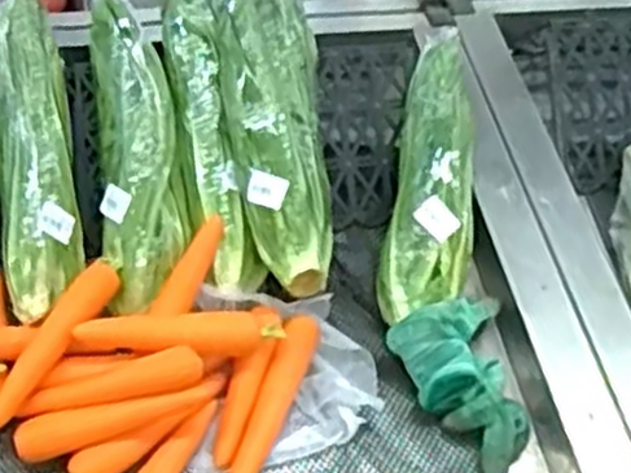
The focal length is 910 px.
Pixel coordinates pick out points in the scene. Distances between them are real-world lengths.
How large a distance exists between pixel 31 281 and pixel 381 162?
1.408 feet

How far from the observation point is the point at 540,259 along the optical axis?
963 mm

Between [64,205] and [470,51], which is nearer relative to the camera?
[64,205]

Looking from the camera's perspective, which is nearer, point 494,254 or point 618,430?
point 618,430

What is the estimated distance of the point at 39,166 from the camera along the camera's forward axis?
2.946 ft

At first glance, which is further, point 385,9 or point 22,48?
point 385,9

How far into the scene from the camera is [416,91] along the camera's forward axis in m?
1.044

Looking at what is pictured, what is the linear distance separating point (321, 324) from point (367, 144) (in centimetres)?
26.1

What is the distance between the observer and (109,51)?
3.105 ft

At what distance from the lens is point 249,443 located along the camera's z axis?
864 millimetres

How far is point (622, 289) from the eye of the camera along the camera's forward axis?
102.5 centimetres

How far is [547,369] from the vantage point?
2.966 ft

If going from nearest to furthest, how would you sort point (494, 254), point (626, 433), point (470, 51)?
1. point (626, 433)
2. point (494, 254)
3. point (470, 51)

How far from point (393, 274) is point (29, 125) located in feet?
1.339

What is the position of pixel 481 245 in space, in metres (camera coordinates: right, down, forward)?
(0.171, 0.008, 0.994)

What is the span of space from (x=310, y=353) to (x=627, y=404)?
0.939ft

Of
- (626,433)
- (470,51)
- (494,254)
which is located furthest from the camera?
(470,51)

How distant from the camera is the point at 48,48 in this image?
93.4 cm

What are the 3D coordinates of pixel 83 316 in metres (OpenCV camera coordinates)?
(-0.220, 0.076, 0.853)

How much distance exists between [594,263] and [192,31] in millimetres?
490

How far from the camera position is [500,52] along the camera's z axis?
3.901 feet

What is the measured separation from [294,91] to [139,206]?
23.0 cm

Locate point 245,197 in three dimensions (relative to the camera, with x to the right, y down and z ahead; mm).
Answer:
(-71, -39, 906)
